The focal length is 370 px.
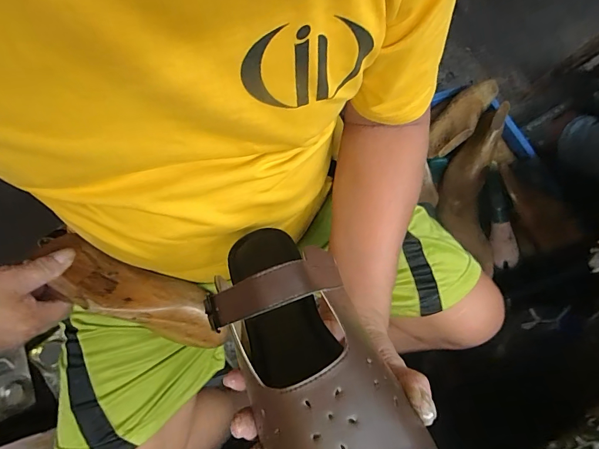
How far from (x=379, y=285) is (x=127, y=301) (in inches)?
10.31

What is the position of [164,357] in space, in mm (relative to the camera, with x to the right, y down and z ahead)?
(-171, 167, 470)

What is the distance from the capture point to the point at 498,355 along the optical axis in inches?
24.83

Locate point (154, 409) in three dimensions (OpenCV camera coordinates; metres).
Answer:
(-0.171, 0.219, 0.441)

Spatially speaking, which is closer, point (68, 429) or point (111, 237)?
point (111, 237)

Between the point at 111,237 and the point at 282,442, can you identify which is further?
the point at 111,237

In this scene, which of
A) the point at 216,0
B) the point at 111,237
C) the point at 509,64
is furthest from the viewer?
the point at 509,64

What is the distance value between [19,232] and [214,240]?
116.3 cm

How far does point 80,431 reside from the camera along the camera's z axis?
1.343 ft

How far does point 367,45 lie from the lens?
0.248 meters

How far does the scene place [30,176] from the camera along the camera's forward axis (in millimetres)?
264

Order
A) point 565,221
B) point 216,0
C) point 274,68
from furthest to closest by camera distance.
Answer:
point 565,221 → point 274,68 → point 216,0

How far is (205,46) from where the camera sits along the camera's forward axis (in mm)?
214

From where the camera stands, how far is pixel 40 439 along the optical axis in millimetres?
618

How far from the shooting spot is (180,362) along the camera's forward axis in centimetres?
47.5

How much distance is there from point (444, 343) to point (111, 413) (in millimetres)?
435

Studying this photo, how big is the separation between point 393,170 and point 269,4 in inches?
7.95

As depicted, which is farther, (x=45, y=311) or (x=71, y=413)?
(x=71, y=413)

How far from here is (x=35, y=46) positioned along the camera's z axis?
191 millimetres

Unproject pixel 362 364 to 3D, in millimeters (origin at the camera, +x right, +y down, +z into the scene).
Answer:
(37, 82, 218)

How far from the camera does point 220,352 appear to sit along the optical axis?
1.814 ft

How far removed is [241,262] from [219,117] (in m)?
0.126

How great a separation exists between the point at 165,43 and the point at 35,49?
6.4 centimetres
